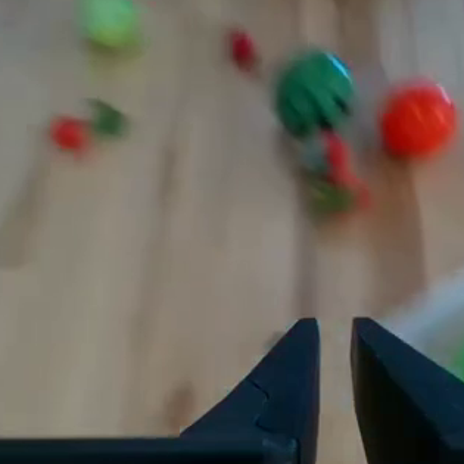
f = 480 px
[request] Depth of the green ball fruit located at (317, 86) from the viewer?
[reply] 32.2 centimetres
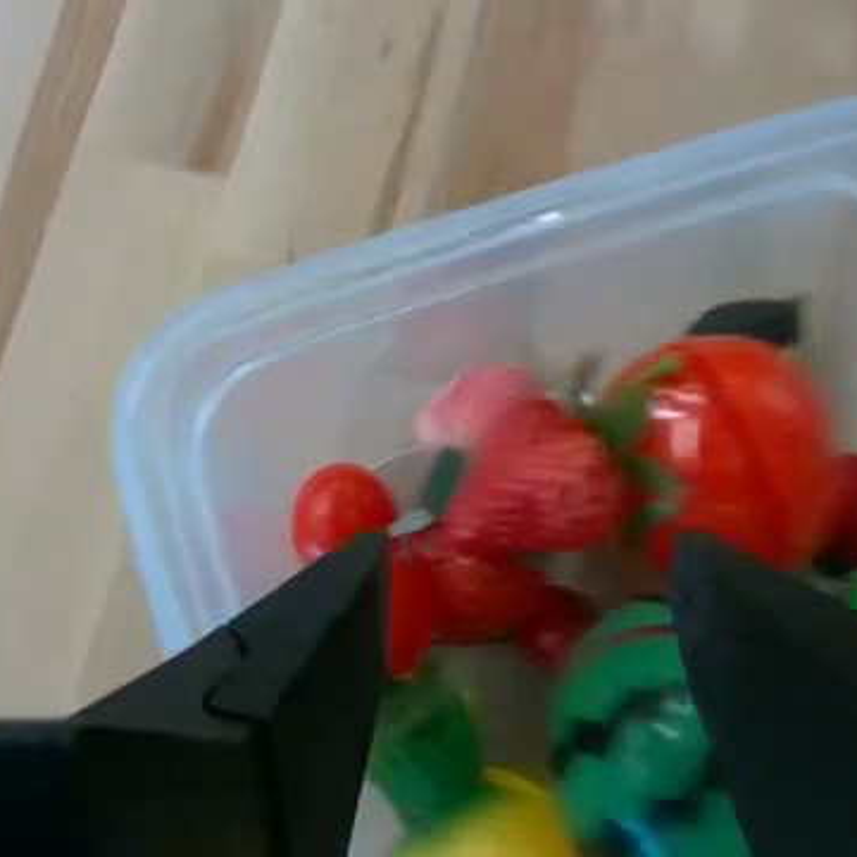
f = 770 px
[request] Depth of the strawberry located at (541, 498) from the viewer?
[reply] 14.4 centimetres
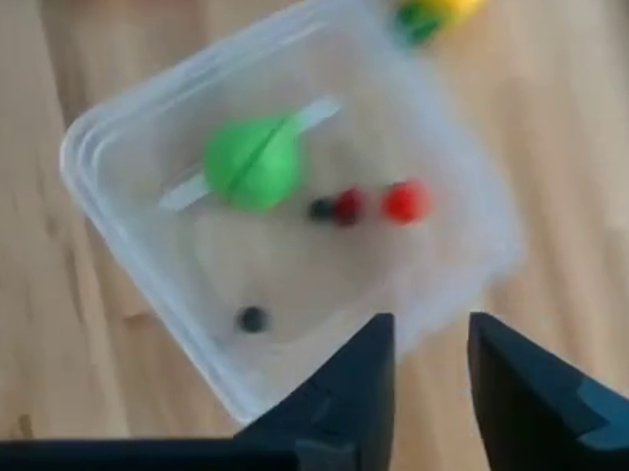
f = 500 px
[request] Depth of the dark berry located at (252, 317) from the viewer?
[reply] 29.1 centimetres
